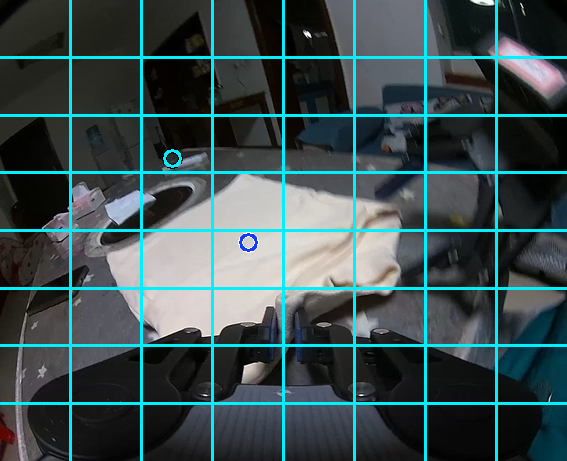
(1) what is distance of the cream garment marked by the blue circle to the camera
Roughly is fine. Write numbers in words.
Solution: Two hundred ninety-one millimetres
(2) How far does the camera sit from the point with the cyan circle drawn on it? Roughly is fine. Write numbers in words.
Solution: Nine hundred fifty-eight millimetres
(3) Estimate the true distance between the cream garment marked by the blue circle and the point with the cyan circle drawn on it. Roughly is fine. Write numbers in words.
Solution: Eight hundred sixty-eight millimetres
